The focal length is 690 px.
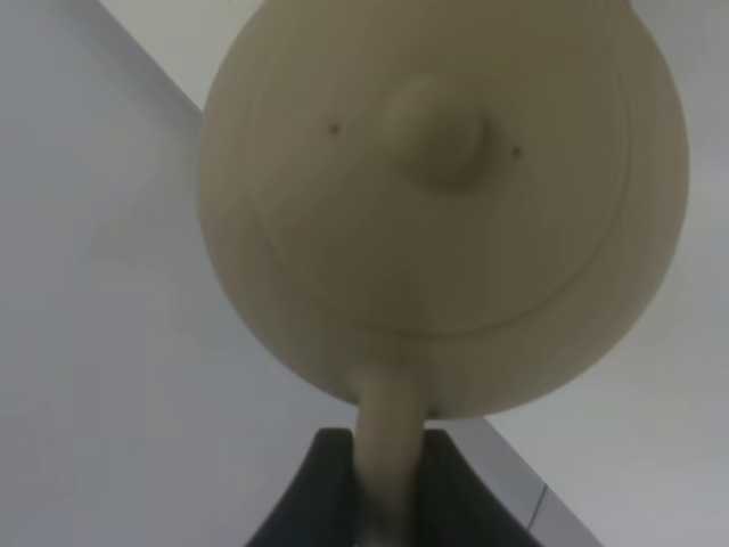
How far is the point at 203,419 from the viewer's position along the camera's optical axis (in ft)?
1.071

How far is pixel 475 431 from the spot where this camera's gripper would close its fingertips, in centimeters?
26.3

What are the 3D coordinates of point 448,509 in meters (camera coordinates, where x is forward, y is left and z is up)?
(0.091, -0.010, -0.030)

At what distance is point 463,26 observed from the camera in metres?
0.105

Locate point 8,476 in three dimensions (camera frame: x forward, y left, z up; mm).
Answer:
(289, 150, -82)

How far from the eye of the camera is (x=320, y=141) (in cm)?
10.6

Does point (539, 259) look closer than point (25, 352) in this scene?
Yes

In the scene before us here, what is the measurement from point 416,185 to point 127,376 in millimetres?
235

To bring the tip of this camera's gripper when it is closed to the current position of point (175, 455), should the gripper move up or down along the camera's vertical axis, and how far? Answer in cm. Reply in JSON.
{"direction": "down", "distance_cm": 5.3}

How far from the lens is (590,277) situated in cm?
11.0

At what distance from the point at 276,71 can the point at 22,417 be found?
0.238m

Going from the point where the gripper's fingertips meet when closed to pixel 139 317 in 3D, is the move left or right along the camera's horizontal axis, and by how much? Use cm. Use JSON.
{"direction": "left", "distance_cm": 10.4}

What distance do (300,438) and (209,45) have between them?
0.642 feet

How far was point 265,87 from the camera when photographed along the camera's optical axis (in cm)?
10.8

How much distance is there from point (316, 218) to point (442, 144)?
0.073 feet

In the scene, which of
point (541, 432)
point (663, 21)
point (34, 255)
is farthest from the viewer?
point (541, 432)

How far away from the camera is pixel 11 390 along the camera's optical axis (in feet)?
0.923

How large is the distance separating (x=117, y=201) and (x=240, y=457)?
0.136m

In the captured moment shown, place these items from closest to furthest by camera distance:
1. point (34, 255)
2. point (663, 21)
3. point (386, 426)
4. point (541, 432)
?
point (386, 426) < point (663, 21) < point (34, 255) < point (541, 432)

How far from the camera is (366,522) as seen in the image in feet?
0.329

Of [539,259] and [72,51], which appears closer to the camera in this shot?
[539,259]

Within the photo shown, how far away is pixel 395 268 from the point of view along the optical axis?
0.107 m

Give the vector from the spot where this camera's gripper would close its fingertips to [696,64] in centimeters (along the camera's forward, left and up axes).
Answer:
(6.5, -8.5, 8.8)

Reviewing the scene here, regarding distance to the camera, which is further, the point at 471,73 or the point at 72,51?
the point at 72,51

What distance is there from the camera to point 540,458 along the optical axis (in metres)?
0.371

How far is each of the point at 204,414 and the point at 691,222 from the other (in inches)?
8.79

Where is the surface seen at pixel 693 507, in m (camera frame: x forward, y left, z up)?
(0.341, -0.158, -0.112)
